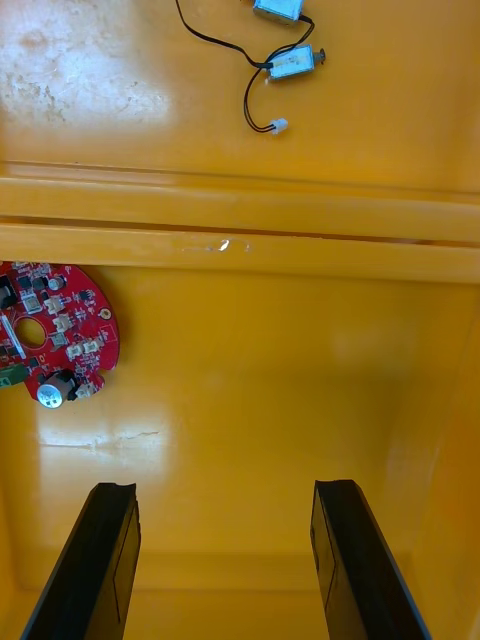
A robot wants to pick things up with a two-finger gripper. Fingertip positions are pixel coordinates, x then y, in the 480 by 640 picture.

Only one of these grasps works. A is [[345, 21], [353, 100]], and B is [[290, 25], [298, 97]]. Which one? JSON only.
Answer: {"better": "B", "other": "misses"}

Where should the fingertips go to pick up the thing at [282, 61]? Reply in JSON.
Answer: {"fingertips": [[286, 21], [299, 100]]}

